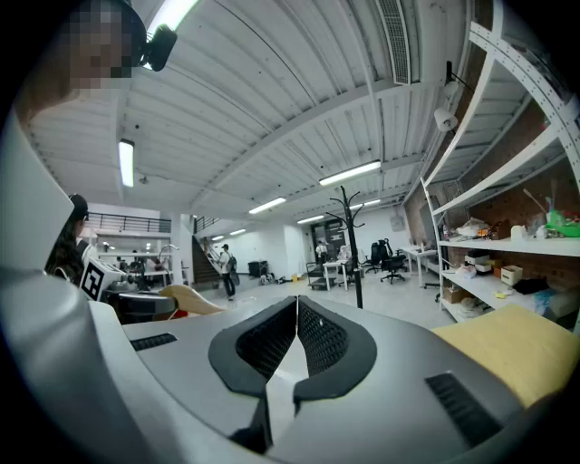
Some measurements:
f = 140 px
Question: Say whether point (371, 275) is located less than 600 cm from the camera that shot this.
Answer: yes

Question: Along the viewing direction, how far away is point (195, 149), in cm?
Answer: 167.7 cm

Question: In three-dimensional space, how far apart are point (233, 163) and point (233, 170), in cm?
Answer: 15.1 cm

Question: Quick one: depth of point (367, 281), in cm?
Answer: 377.0 cm

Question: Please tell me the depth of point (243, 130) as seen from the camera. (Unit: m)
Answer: 1.598 m

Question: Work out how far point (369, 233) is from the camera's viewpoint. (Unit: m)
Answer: 5.381 m

